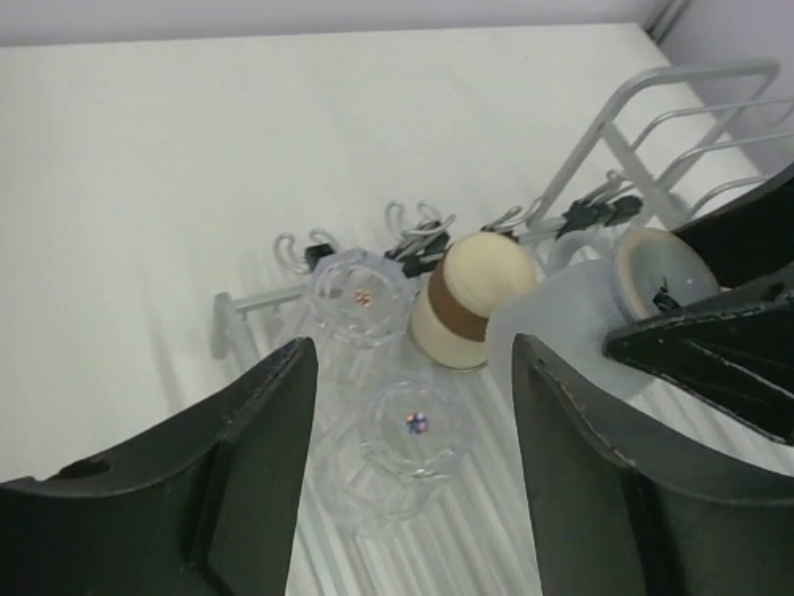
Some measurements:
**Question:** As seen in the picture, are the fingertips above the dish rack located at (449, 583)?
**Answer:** yes

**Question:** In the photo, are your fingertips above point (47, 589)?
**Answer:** yes

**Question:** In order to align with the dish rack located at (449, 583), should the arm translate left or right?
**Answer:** right

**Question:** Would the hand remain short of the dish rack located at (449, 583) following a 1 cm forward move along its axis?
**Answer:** yes

